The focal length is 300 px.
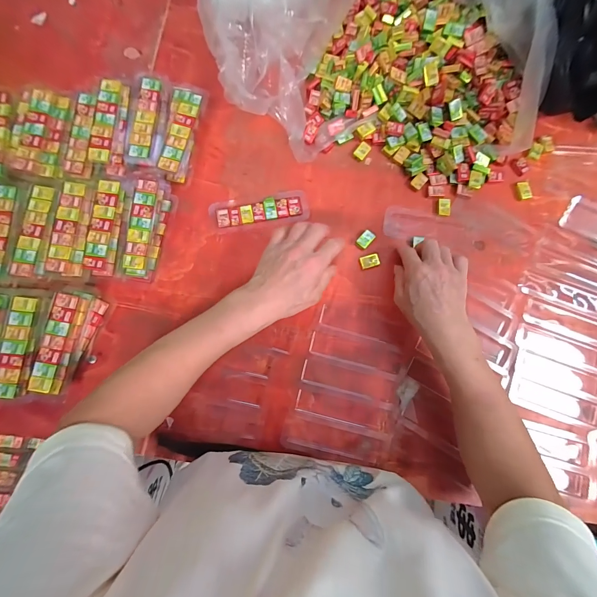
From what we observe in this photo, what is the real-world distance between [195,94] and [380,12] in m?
0.313

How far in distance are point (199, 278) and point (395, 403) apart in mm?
318

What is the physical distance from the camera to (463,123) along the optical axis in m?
0.446

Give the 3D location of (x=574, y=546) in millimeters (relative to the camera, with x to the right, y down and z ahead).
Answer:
(222, 200, 241)

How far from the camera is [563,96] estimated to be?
0.418m

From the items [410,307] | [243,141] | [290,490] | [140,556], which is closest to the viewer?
[140,556]

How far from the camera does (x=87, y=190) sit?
39.5 centimetres

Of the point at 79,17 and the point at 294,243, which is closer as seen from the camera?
the point at 294,243

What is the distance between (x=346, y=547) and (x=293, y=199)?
39.0cm

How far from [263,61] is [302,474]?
50.8 centimetres

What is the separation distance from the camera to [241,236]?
0.426m

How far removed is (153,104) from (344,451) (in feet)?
1.768

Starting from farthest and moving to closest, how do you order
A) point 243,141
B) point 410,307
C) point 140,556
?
point 243,141 > point 410,307 > point 140,556

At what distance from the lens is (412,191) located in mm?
449

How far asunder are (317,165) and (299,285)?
0.225 metres

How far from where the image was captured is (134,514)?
8.96 inches

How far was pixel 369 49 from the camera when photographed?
435 millimetres

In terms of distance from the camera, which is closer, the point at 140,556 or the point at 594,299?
the point at 140,556

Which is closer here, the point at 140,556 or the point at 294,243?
the point at 140,556

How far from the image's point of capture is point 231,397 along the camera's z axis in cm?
39.8

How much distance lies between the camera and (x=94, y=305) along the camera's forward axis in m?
0.395

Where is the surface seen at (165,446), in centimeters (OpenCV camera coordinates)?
(-16.9, 18.9, 38.2)

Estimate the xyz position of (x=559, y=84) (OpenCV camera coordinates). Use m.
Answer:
(0.356, -0.292, 0.409)
